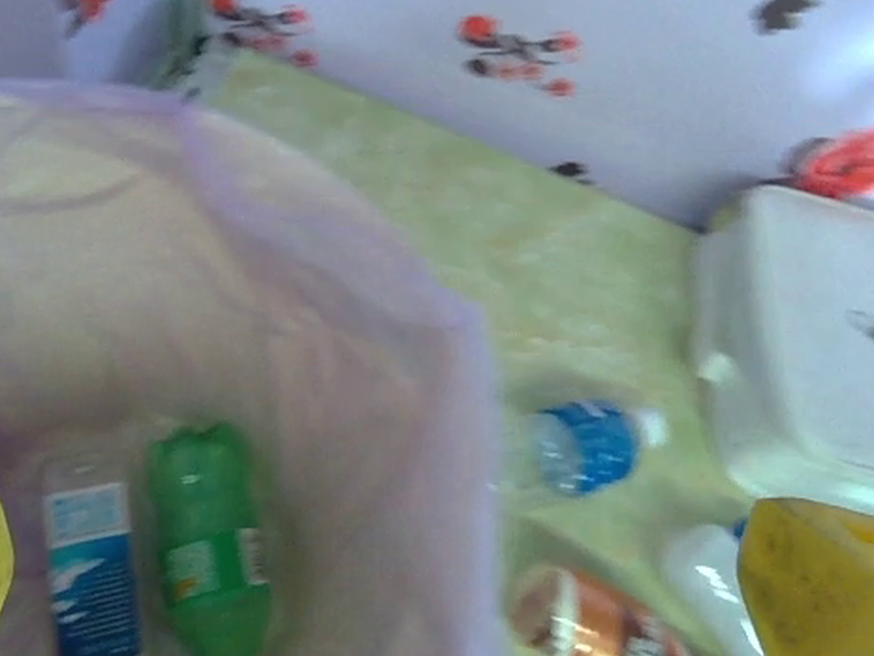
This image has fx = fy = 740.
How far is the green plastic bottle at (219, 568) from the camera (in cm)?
40.4
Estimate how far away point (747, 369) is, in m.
0.56
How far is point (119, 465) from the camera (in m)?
0.47
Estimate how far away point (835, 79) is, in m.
0.58
